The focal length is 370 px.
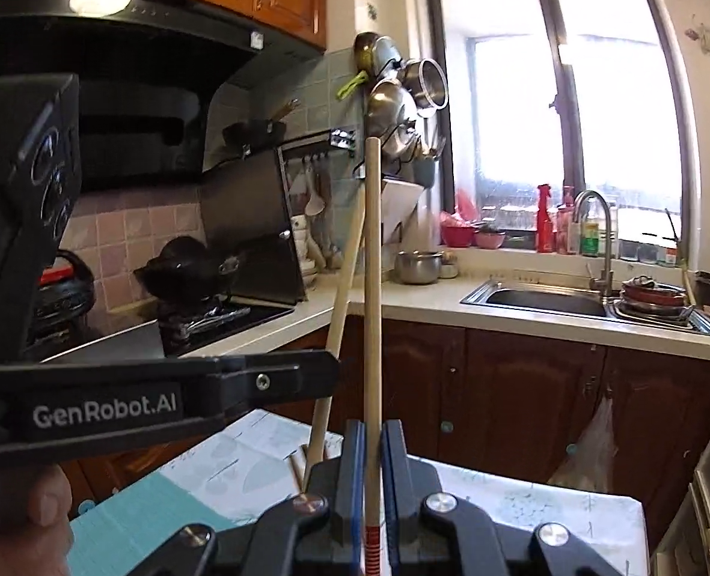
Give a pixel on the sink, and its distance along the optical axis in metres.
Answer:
(543, 300), 1.058 metres

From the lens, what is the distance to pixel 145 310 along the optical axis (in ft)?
3.444

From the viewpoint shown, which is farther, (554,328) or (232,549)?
(554,328)

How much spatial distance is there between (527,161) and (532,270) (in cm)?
50.1

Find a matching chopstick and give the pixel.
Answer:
[371, 306]

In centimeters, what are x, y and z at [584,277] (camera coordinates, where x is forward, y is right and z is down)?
(119.9, 86.4, -6.3)

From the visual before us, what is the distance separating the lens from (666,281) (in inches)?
40.81

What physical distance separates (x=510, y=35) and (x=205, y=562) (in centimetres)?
197.3

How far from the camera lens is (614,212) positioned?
3.923 feet

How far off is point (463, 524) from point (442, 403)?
980 millimetres

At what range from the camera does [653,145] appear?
1.097 m

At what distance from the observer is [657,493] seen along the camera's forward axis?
2.147 ft

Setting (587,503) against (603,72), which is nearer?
(587,503)

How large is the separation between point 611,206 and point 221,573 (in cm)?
164.8

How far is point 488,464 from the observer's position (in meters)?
0.928

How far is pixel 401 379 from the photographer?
1.033 m

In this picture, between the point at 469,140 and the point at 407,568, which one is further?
the point at 469,140

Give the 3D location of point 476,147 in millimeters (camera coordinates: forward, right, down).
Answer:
(1523, 537, -652)

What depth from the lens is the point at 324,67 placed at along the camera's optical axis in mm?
1180
